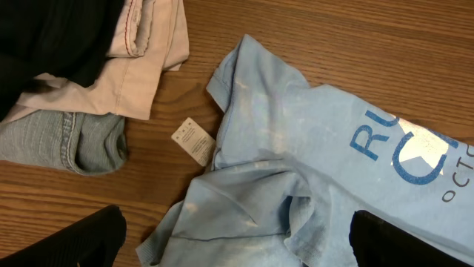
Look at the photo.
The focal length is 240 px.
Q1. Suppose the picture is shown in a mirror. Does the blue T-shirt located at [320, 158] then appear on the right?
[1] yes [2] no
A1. 2

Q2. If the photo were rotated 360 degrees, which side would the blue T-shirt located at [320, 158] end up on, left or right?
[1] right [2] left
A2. 1

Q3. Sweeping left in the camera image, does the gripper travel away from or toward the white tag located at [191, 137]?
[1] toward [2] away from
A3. 1

